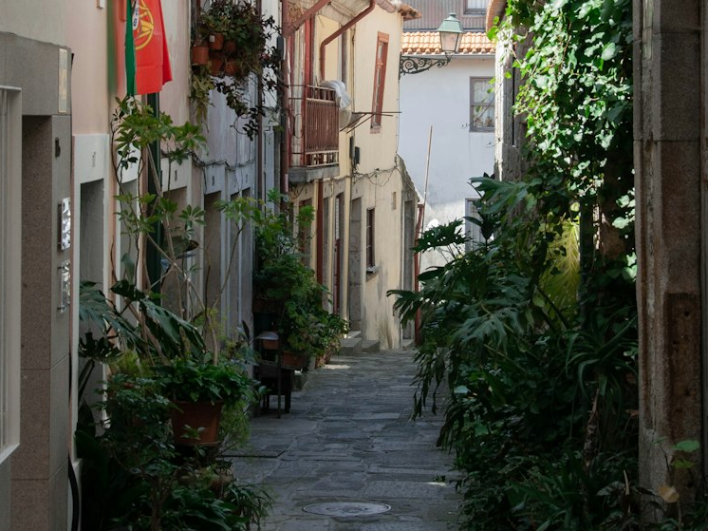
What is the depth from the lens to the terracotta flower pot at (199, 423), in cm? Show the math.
Opposite edges: (170, 421), (221, 421)
True size parallel to the image plane ≈ 26.8 cm
Apparent size = 221 - 170 = 51 px
Focal length ≈ 1560 px
Distance from the camera = focal length · true size / apparent size = 1560 · 26.8 / 51 = 819.8 cm
